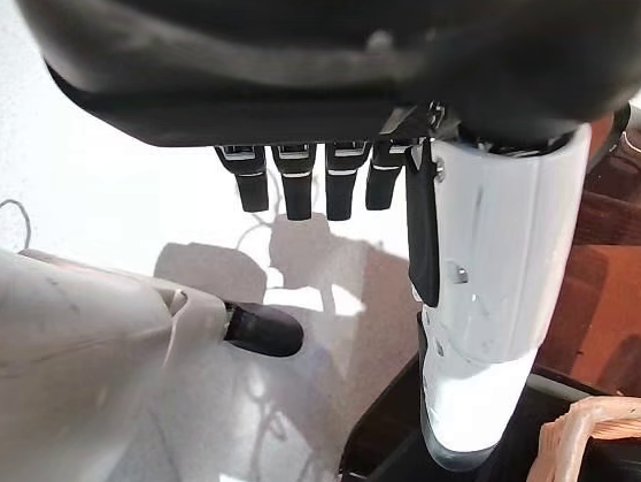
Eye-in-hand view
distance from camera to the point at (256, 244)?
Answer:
54.9cm.
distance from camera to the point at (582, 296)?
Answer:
49.8cm.
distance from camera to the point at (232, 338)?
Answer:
48.2cm.
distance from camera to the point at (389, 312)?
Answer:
55.3cm.
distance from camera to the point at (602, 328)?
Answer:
49.1cm.
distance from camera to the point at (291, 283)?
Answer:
54.5cm.
